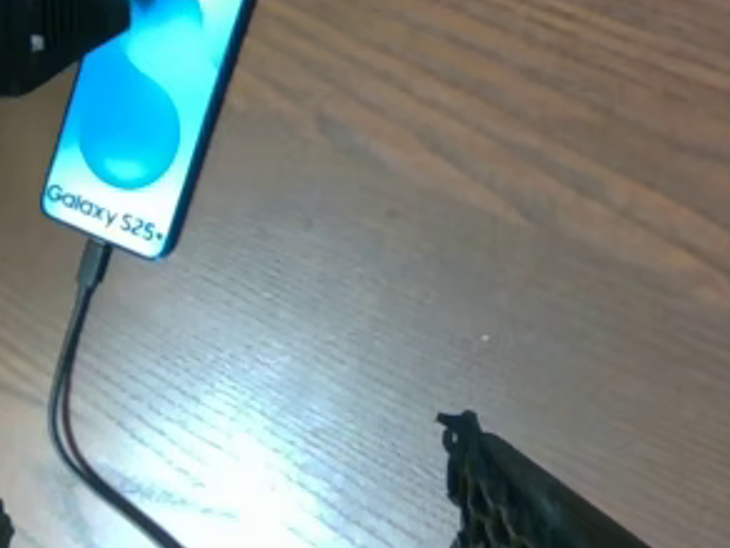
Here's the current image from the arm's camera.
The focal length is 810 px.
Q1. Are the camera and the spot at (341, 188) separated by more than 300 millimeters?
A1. yep

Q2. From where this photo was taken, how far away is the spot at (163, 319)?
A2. 393 millimeters or so.

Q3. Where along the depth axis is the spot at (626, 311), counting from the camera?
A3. Roughly 359 millimeters from the viewpoint.

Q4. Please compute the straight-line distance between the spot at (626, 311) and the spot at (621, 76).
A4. Somewhere around 95 millimeters.

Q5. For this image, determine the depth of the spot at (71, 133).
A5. The camera is 379 millimeters from the spot at (71, 133).

